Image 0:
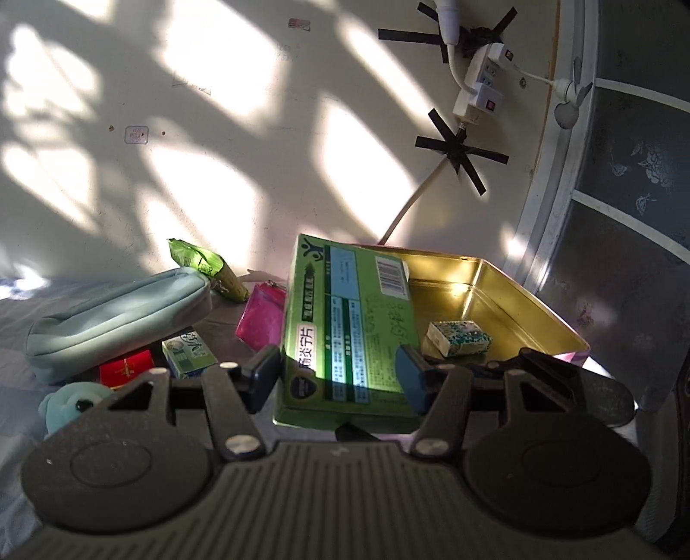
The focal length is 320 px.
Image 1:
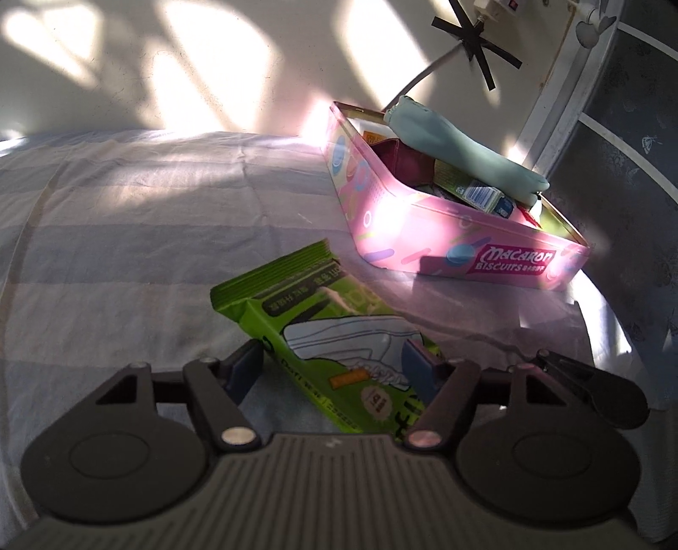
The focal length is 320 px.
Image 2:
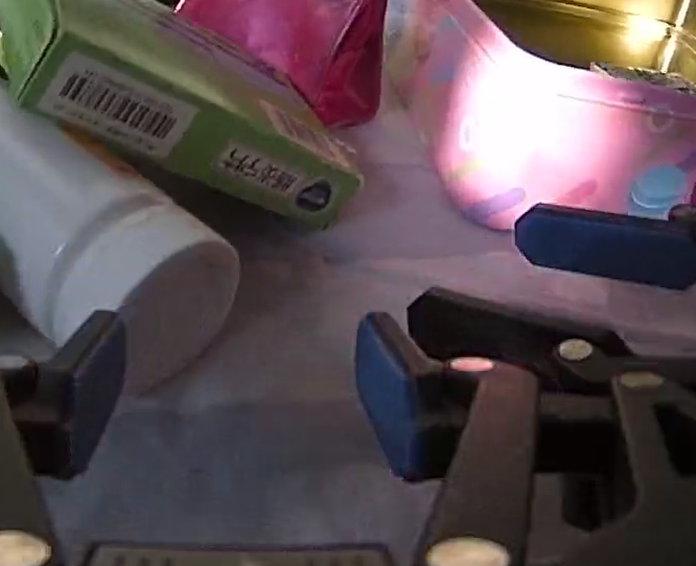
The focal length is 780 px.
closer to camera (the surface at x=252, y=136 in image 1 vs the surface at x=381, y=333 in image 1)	the surface at x=381, y=333 in image 1
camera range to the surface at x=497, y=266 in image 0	0.703 m
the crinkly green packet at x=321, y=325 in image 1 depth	0.151 m
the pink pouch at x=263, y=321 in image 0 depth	0.325 m
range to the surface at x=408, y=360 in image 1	0.136 m
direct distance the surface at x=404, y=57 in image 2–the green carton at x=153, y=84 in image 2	0.197 m
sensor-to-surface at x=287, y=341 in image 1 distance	0.141 m
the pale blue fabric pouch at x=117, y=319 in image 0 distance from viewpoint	0.247 m
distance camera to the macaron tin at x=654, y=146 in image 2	0.295 m
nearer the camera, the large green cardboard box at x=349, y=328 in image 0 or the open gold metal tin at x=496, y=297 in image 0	the large green cardboard box
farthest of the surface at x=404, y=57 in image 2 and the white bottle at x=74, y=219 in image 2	the surface at x=404, y=57 in image 2
